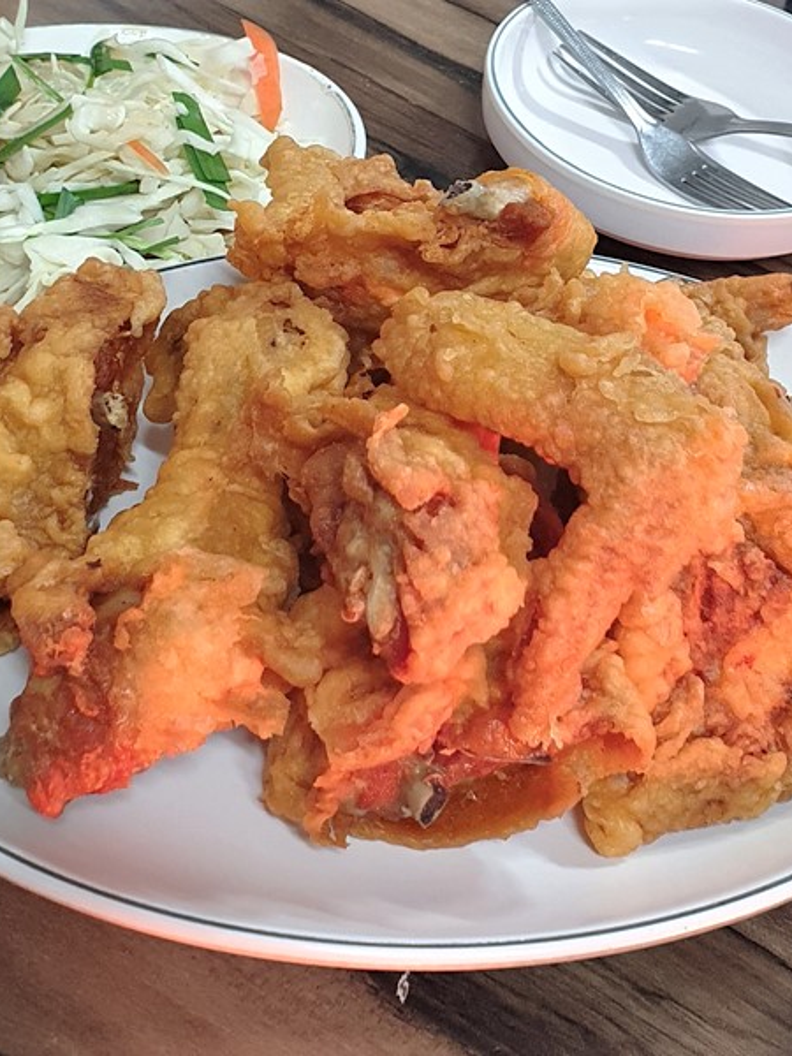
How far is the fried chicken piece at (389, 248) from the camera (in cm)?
27.2
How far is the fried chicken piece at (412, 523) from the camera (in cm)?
22.3
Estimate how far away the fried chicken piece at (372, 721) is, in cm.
22.4
